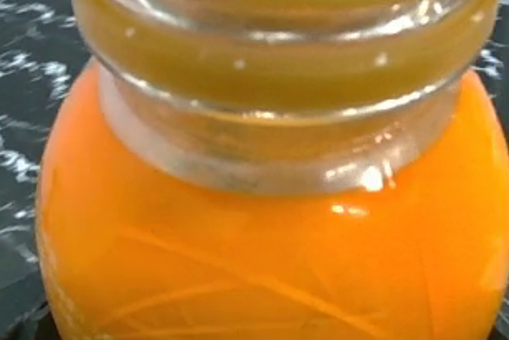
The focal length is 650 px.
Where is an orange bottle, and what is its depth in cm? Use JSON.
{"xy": [277, 214], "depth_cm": 6.5}
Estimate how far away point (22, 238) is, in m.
0.612
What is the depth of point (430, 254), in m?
0.070
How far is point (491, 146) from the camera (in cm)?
8.0
